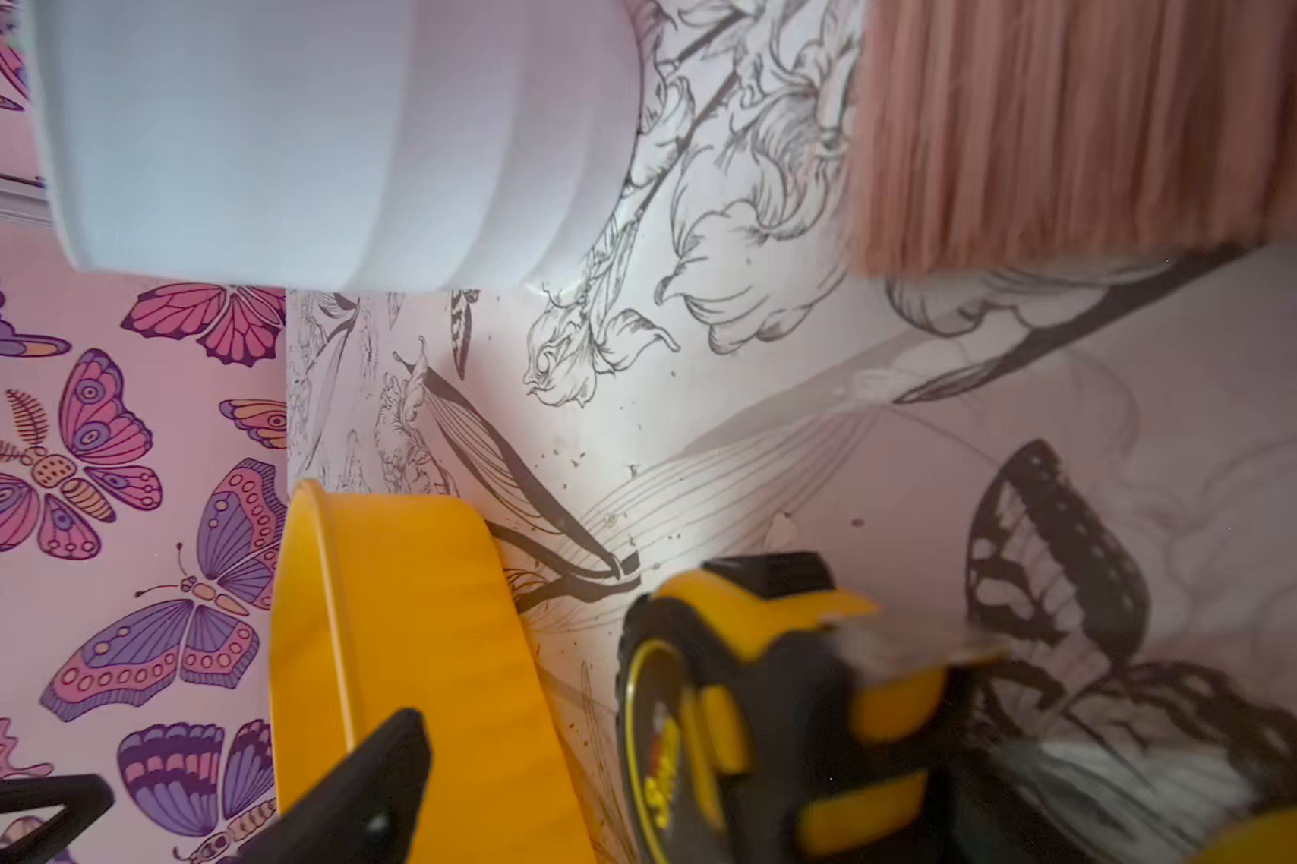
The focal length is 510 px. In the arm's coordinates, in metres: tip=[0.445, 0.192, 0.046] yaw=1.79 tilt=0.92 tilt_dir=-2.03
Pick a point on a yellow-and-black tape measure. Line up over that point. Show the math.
Yellow-and-black tape measure: pixel (730, 711)
Where the gripper would land: (661, 738)
Offset right in the picture ≈ 0.024 m
Offset up in the picture ≈ 0.014 m
Picture right, in the arm's axes = (cos(yaw), sin(yaw)) = (cos(1.79), sin(1.79)) = (-0.217, 0.976)
Picture up, in the arm's axes = (-sin(yaw), cos(yaw)) = (-0.976, -0.217)
Move = offset right × picture right + offset up × picture up = 0.024 × (-0.217, 0.976) + 0.014 × (-0.976, -0.217) = (-0.019, 0.020) m
New position = tip + move = (0.445, 0.192) + (-0.019, 0.020) = (0.426, 0.212) m
Distance to move = √((-0.019)² + 0.020²) = 0.028 m
Already lined up (within 0.02 m)? 0.028 ≥ 0.02, so no
